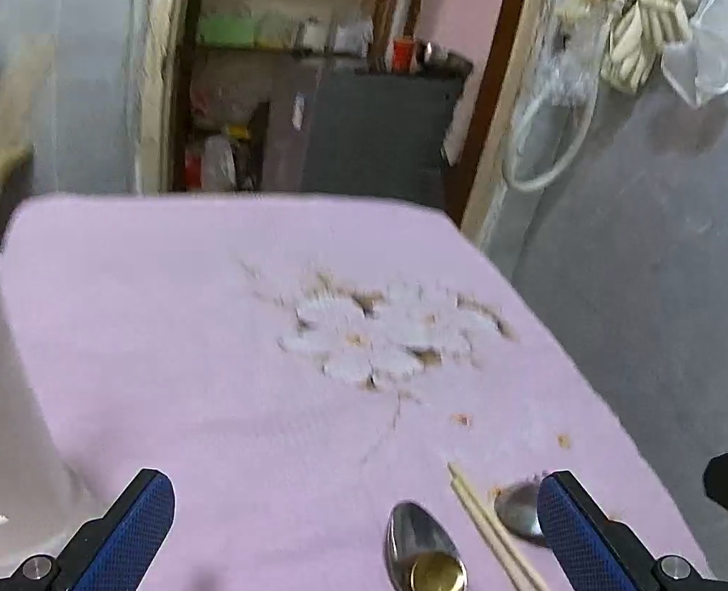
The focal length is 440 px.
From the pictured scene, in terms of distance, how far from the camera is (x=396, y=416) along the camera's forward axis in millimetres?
244

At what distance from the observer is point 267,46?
1.68 m

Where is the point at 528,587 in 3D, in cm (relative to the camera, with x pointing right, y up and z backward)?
(7.8, -13.2, -16.1)

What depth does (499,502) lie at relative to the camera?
0.662ft

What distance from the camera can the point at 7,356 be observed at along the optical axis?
0.10 metres

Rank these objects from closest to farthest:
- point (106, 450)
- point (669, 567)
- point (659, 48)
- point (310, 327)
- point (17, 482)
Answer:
point (669, 567) → point (17, 482) → point (106, 450) → point (310, 327) → point (659, 48)

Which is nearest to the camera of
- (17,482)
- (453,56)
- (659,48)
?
(17,482)

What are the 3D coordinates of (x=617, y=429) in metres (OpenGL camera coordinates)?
(0.185, -0.091, -0.271)

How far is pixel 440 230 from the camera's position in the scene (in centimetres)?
48.7

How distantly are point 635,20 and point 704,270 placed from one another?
457 millimetres

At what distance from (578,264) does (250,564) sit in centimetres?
87.3

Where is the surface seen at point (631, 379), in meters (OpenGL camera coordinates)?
(0.502, -0.143, -0.704)

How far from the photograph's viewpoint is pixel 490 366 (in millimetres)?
305

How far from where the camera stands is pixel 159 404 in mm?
218

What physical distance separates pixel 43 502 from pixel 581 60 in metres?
0.91

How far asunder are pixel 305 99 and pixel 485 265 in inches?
35.10

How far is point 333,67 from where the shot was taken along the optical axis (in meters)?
1.03

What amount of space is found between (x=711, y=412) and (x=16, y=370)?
2.654ft

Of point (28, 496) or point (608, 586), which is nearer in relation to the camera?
point (608, 586)

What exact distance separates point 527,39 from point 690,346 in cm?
68.0

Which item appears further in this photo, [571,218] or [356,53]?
[356,53]

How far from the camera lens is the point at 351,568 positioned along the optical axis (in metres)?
0.16

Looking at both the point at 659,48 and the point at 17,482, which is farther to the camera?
the point at 659,48
